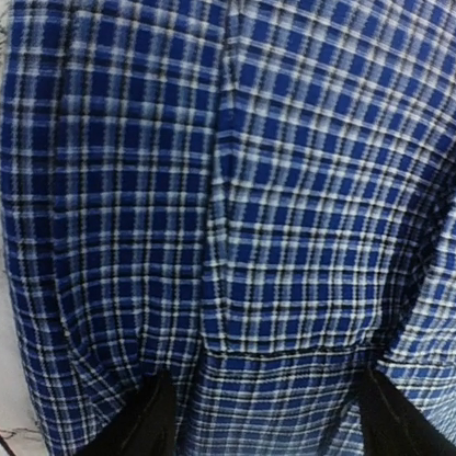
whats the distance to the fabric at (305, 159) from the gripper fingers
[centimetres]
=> 6.4 cm.
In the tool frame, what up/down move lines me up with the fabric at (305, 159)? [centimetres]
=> 6.3 cm up.
